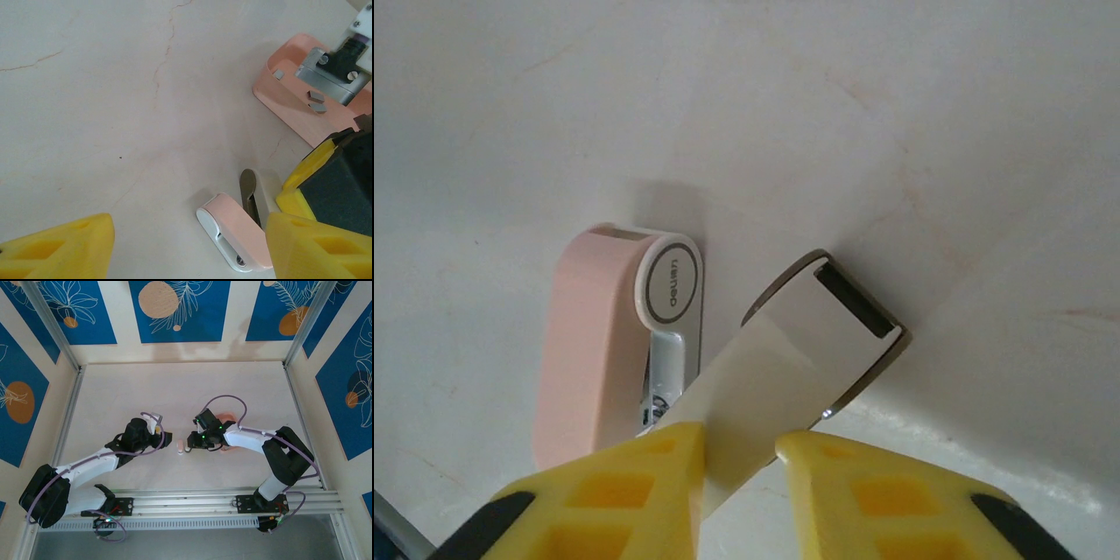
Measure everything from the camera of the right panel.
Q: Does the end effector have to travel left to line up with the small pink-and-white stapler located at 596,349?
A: yes
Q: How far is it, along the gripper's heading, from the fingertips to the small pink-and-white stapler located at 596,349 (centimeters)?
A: Still 1.8 centimeters.
